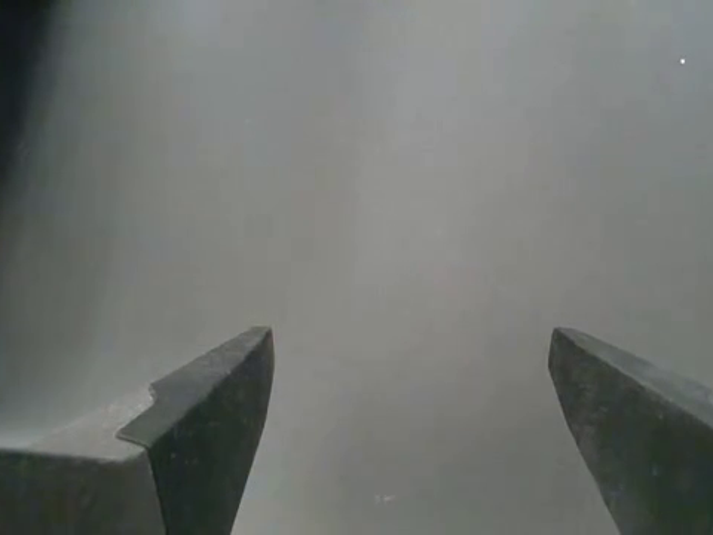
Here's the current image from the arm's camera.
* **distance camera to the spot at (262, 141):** 204 mm
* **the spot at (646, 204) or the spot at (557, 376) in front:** The spot at (557, 376)
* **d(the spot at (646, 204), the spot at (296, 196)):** 129 mm
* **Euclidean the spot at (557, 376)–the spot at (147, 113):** 204 mm
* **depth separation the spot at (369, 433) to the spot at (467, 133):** 28 mm
